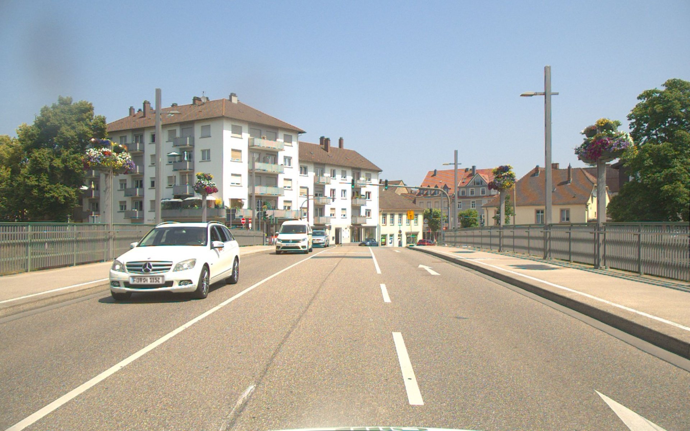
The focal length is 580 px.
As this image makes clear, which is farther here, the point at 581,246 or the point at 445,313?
the point at 581,246

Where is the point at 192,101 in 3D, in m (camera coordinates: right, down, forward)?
(-21.72, -14.42, 79.52)

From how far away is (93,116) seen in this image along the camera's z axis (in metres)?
74.1

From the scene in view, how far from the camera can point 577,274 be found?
14845 mm

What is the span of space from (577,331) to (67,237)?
1523 cm

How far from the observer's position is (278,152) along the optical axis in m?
77.0

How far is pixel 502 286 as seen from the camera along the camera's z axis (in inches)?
534

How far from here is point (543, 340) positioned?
291 inches

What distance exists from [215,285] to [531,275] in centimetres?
800

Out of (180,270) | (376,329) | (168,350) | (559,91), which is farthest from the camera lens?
(559,91)

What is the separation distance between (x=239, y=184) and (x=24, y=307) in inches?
2463

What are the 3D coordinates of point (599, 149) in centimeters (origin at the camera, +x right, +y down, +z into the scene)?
(701, -168, 1632)

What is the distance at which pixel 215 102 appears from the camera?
77.1m

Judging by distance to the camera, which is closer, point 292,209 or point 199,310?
point 199,310

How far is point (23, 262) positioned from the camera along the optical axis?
1541cm

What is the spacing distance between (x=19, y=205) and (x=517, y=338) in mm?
79384

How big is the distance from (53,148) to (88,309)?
7204 centimetres

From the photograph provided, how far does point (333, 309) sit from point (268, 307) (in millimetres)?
1124

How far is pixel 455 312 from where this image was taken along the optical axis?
951 cm

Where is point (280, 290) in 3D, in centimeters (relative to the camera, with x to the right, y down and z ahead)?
(-150, 160, 1243)

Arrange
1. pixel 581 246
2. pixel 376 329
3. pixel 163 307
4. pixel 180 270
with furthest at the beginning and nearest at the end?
1. pixel 581 246
2. pixel 180 270
3. pixel 163 307
4. pixel 376 329

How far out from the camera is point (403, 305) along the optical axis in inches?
394

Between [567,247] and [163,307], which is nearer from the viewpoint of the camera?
[163,307]
